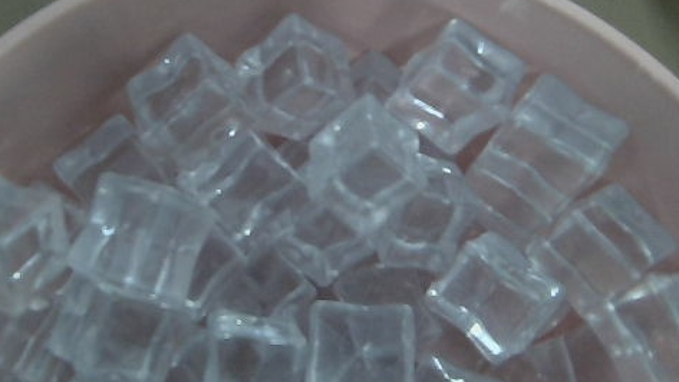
the ice at (458, 85), width
[A] 0.09 m [B] 0.04 m [C] 0.06 m [D] 0.03 m
D
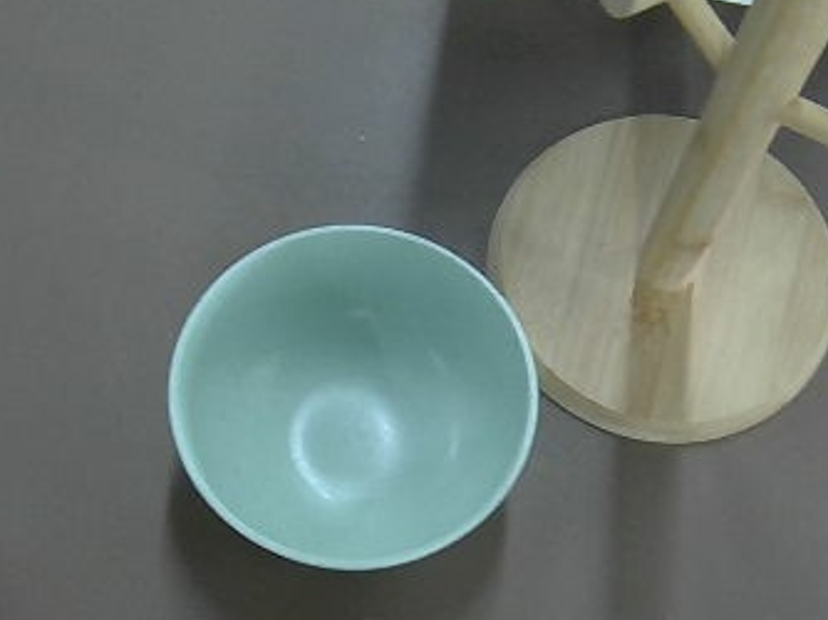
the green bowl, width
[A] 0.06 m [B] 0.09 m [C] 0.13 m
C
